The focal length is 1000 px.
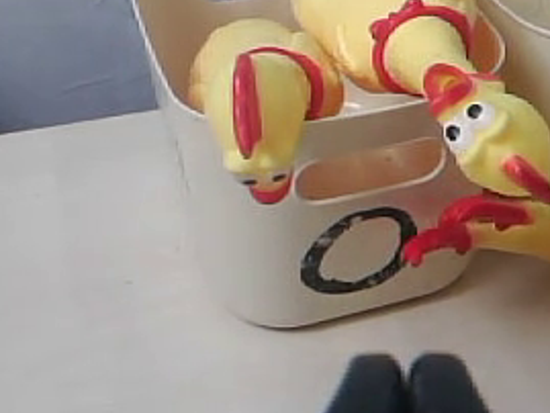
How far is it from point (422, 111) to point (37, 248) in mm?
281

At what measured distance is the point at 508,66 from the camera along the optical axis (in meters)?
0.56

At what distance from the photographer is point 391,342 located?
0.56 m

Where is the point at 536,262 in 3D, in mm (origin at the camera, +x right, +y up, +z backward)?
(158, -35, -598)

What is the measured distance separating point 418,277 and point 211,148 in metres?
0.15

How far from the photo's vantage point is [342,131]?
47.4 cm

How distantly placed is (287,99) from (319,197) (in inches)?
5.43

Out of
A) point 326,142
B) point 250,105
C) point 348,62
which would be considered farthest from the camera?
point 348,62

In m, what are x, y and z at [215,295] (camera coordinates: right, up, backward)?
(-0.034, -0.051, -0.597)

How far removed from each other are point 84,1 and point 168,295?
0.37 metres

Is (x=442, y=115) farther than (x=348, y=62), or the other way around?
(x=348, y=62)

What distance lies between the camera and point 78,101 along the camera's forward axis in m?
0.94

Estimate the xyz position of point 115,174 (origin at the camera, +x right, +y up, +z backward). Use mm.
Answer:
(-107, 22, -700)

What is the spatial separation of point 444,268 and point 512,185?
0.685 ft

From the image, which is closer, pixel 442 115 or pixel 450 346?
pixel 442 115

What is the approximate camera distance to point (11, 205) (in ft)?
2.23

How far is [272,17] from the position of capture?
0.70m

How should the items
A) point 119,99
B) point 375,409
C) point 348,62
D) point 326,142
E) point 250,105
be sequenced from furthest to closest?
point 119,99 > point 348,62 > point 326,142 > point 250,105 > point 375,409

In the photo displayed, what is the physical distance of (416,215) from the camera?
526 mm

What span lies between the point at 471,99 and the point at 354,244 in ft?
0.58

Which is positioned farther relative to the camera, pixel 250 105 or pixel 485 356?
pixel 485 356

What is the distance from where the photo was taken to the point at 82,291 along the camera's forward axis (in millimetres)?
609

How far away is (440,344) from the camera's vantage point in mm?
552
